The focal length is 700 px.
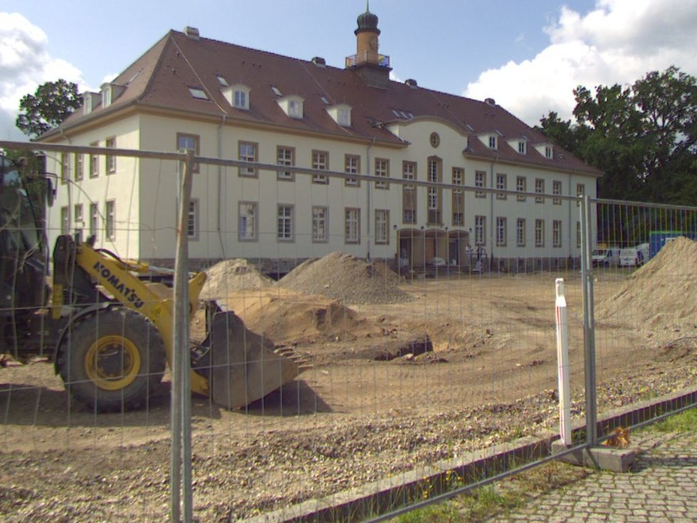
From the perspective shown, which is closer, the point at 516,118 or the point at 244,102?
the point at 244,102

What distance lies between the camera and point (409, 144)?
53919mm

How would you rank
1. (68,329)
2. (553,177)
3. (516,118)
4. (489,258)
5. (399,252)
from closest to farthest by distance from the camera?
(68,329) → (399,252) → (489,258) → (553,177) → (516,118)

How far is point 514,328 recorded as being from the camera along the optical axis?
17.5 meters

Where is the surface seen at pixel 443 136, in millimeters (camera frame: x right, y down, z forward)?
(7692, -9686, 56602)

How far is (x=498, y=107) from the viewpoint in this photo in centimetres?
7267

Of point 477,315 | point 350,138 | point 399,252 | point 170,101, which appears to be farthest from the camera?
point 399,252

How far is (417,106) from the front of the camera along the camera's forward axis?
200 ft

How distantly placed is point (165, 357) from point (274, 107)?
41.9 meters

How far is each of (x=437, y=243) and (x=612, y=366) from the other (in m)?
46.9

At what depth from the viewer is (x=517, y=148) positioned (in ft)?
213

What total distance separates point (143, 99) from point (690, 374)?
35496mm

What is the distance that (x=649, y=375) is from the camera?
941cm

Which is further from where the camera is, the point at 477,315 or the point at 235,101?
the point at 235,101

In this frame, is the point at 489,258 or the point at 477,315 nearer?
the point at 477,315

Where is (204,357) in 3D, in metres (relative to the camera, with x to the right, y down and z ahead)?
(-1.49, 0.96, 7.28)

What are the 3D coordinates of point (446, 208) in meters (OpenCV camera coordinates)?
(8.00, -4.16, 56.96)

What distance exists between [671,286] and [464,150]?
4117cm

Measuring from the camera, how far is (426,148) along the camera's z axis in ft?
181

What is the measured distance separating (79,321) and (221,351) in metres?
1.37

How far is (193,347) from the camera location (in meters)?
7.74

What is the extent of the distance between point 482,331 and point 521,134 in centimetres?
5658

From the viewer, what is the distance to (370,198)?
169 ft
